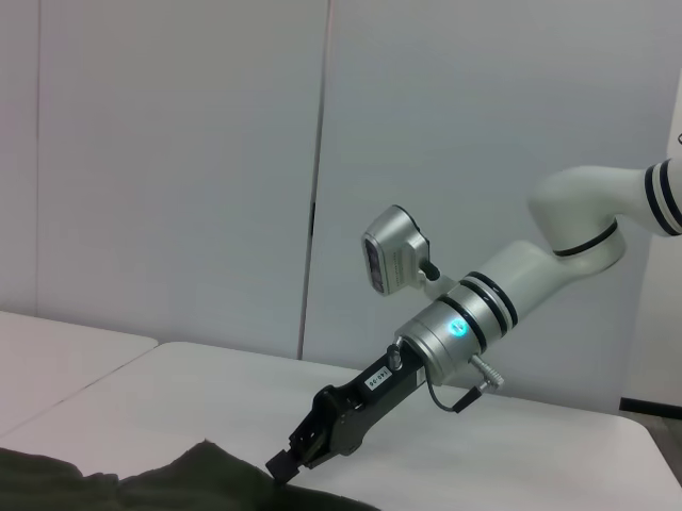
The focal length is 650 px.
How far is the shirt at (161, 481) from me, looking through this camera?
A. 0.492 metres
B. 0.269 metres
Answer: A
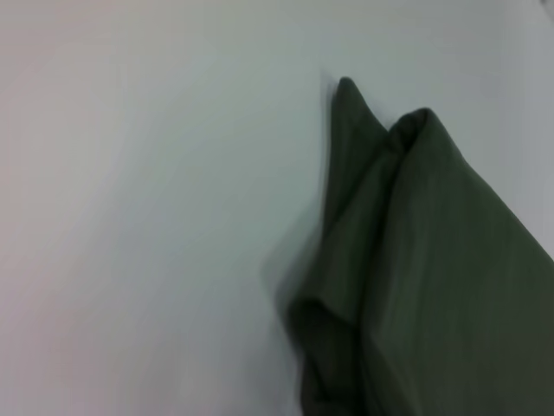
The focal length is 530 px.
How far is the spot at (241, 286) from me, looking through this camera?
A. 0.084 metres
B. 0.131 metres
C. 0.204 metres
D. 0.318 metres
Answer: C
